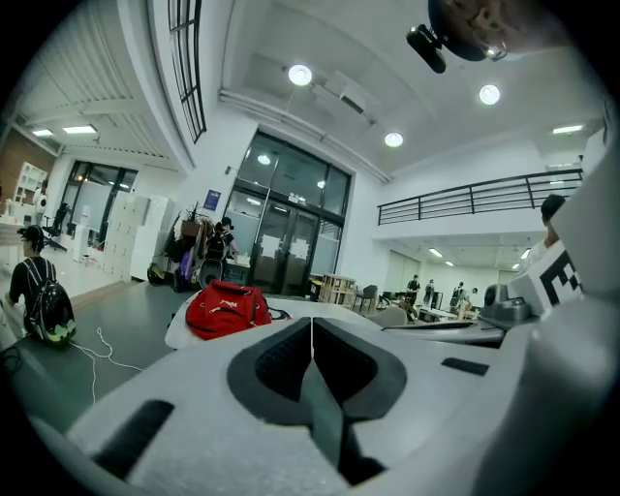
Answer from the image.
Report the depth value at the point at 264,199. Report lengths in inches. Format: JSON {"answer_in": 146.9}
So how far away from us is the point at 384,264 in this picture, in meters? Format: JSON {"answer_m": 5.255}
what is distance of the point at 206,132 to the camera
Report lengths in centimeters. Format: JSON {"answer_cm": 263.0}
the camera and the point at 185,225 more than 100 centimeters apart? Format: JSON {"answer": true}
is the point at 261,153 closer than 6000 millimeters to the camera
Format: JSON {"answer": true}
